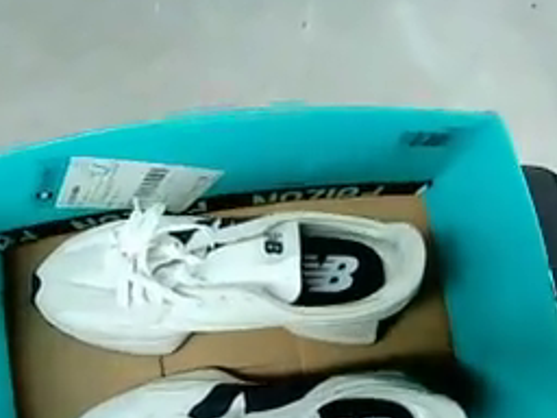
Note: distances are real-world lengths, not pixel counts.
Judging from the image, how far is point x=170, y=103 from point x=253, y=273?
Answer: About 115.6 cm.
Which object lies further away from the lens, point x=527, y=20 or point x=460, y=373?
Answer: Point x=527, y=20.
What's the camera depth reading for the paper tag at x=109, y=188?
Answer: About 31.2 cm.
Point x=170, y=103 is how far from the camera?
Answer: About 133.4 cm.
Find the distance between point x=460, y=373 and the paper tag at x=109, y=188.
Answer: About 32.1 cm.
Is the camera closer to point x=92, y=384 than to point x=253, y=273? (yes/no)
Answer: No.
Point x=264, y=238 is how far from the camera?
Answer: About 29.4 cm.
